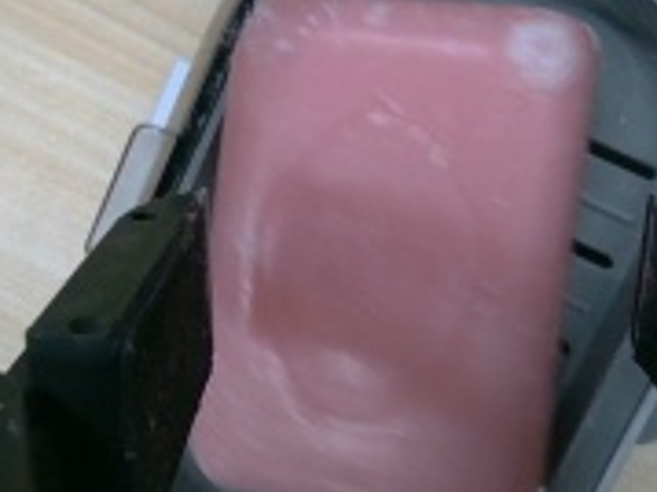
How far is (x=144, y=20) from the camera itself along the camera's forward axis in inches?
6.99

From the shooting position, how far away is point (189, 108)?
0.451 ft

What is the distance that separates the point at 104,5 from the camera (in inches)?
7.02

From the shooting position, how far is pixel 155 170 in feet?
0.458

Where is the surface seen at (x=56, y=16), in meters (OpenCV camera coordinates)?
(-0.062, -0.052, 0.180)

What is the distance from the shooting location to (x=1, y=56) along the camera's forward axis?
18.3 cm

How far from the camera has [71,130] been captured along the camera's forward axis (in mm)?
183

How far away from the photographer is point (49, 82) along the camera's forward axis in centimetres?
18.3

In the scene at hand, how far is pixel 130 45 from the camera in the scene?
0.587 feet

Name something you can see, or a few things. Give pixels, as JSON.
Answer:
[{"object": "pink soap bar", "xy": [398, 258]}]

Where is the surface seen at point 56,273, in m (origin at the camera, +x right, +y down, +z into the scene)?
(-0.063, 0.006, 0.188)
